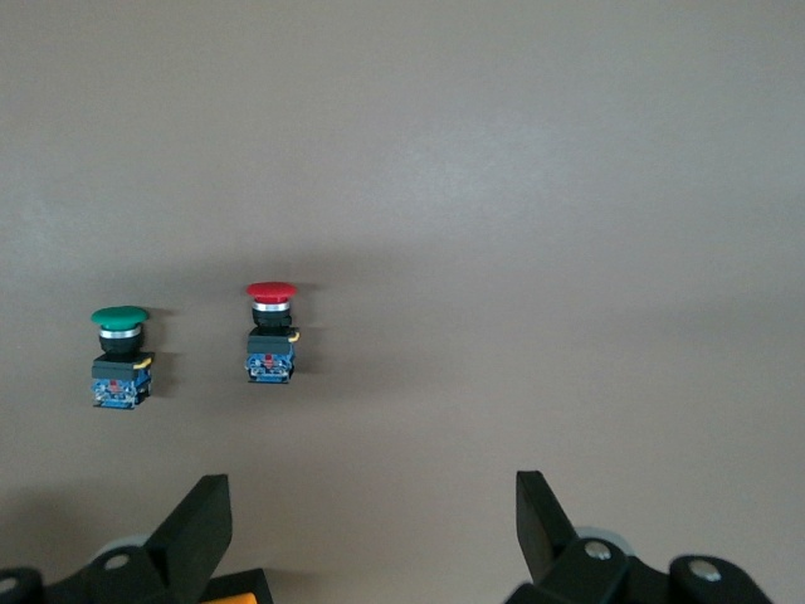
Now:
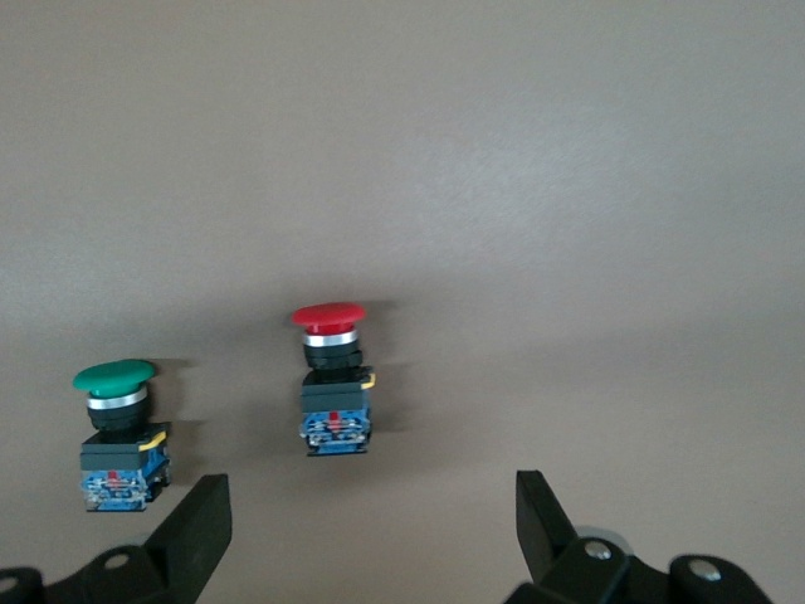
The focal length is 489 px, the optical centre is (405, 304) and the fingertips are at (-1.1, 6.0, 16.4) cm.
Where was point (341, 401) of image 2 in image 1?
[274, 348]
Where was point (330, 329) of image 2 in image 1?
[270, 300]
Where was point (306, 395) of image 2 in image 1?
[251, 342]
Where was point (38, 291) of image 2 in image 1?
[64, 251]
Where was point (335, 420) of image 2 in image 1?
[269, 360]
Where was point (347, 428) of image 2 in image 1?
[277, 366]
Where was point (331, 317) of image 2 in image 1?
[272, 292]
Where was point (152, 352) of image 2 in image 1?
[146, 303]
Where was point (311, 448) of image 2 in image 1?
[251, 377]
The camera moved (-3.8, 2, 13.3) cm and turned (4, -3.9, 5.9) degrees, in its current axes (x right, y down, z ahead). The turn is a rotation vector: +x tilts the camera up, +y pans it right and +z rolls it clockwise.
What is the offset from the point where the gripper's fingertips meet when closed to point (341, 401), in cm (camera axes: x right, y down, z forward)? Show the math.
Match in image 1: (274, 348)
Lens distortion: small
With the camera's turn undone = (274, 348) rotated by (-4, 3.9, -5.9) degrees = (315, 393)
Shift in x = 315 - 341 = -26 px
Pixels from centre = 315 - 405 = -90 px
Depth = (focal length * move right - pixels from centre * move ahead) / shift = (489 * (-3.8) - (-90) * 13.3) / (-26) = (-1858.2 - (-1197)) / (-26) = -661.2 / (-26) = 25.4 cm
Right of the camera = (x - centre x) * depth / focal length = (341 - 405) * 25.4 / 489 = -3.3 cm
Down from the camera = (y - centre y) * depth / focal length = (401 - 304) * 25.4 / 489 = 5.0 cm
From the fingertips = (right, down, depth) - fingertips = (-3.3, 5.0, 25.4) - (-1.1, 6.0, 16.4) = (-2.2, -1.0, 9.0) cm
Would the fingertips close on that exact spot? no
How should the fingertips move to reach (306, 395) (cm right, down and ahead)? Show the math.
Match in image 1: (251, 342)
Lens distortion: small
With the camera's turn undone = (251, 342) rotated by (-4, 3.9, -5.9) degrees = (292, 389)
Shift in x = 292 - 306 = -14 px
Pixels from centre = 292 - 405 = -113 px
Depth = (focal length * move right - pixels from centre * move ahead) / shift = (489 * (-3.8) - (-113) * 13.3) / (-14) = (-1858.2 - (-1502.9)) / (-14) = -355.3 / (-14) = 25.4 cm
Right of the camera = (x - centre x) * depth / focal length = (306 - 405) * 25.4 / 489 = -5.1 cm
Down from the camera = (y - centre y) * depth / focal length = (395 - 304) * 25.4 / 489 = 4.7 cm
From the fingertips = (right, down, depth) - fingertips = (-5.1, 4.7, 25.4) - (-1.1, 6.0, 16.4) = (-4.0, -1.3, 9.0) cm
Would the fingertips close on that exact spot? no
